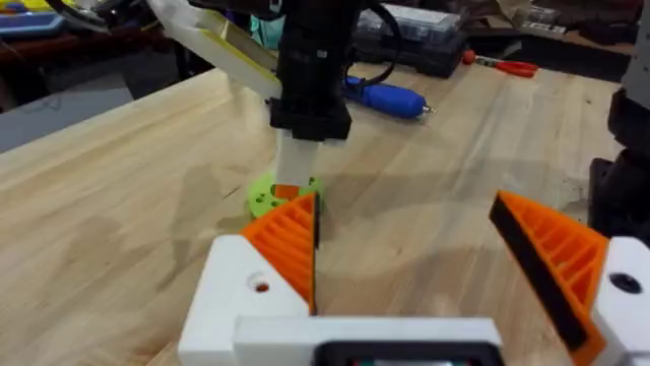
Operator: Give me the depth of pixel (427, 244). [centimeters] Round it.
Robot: 40 centimeters.
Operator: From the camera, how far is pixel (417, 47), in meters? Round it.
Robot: 0.79 meters.
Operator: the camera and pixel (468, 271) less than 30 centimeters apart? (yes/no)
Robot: No.
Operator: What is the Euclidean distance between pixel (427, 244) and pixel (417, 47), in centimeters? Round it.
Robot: 54 centimeters.
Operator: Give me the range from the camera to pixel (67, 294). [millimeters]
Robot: 332 millimeters.
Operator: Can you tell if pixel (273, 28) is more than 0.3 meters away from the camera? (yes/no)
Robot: Yes.
